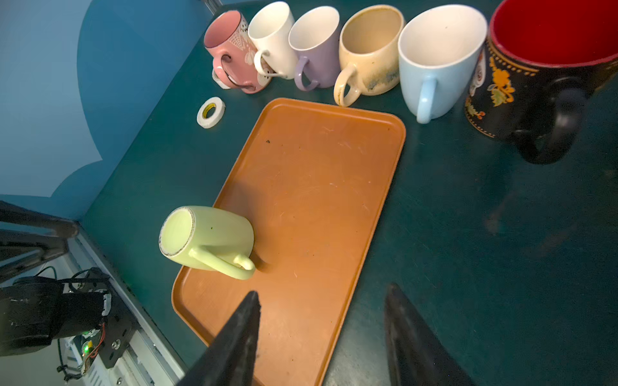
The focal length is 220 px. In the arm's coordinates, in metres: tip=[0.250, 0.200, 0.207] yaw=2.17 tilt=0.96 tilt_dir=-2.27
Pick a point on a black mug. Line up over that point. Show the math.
Black mug: at (531, 70)
Spot straight below the gripper: (369, 296)
Error right in the image ≈ 0.169 m
Error up in the image ≈ 0.166 m
Image right, in the arm's axes = (cos(yaw), sin(yaw)) = (cos(2.17), sin(2.17)) = (-0.564, 0.826)
Image up, in the arm's axes = (-sin(yaw), cos(yaw)) = (-0.826, -0.564)
Move = error right · image right + error up · image up = 0.169 · (-0.564, 0.826) + 0.166 · (-0.826, -0.564) = (-0.232, 0.046) m
Goal = tip + move = (0.250, 0.200) + (-0.232, 0.046) = (0.018, 0.246) m
Distance to move = √((-0.232)² + 0.046²) = 0.237 m
Lined up before moving (within 0.02 m)? 0.237 ≥ 0.02, so no
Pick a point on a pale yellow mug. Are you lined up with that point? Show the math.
Pale yellow mug: at (372, 30)
Spot straight below the gripper: (369, 296)
Error right in the image ≈ 0.051 m
Error up in the image ≈ 0.337 m
Image right, in the arm's axes = (cos(yaw), sin(yaw)) = (cos(2.17), sin(2.17)) = (-0.564, 0.826)
Image up, in the arm's axes = (-sin(yaw), cos(yaw)) = (-0.826, -0.564)
Move = error right · image right + error up · image up = 0.051 · (-0.564, 0.826) + 0.337 · (-0.826, -0.564) = (-0.307, -0.148) m
Goal = tip + move = (0.250, 0.200) + (-0.307, -0.148) = (-0.057, 0.052) m
Distance to move = √((-0.307)² + (-0.148)²) = 0.341 m
Lined up (within 0.02 m)? 0.341 ≥ 0.02, so no
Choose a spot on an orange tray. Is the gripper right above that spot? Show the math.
Orange tray: at (307, 184)
Spot straight below the gripper: (369, 296)
Error right in the image ≈ -0.078 m
Error up in the image ≈ 0.149 m
Image right, in the arm's axes = (cos(yaw), sin(yaw)) = (cos(2.17), sin(2.17)) = (-0.564, 0.826)
Image up, in the arm's axes = (-sin(yaw), cos(yaw)) = (-0.826, -0.564)
Move = error right · image right + error up · image up = -0.078 · (-0.564, 0.826) + 0.149 · (-0.826, -0.564) = (-0.079, -0.148) m
Goal = tip + move = (0.250, 0.200) + (-0.079, -0.148) = (0.171, 0.052) m
Distance to move = √((-0.079)² + (-0.148)²) = 0.168 m
Lined up (within 0.02 m)? 0.168 ≥ 0.02, so no
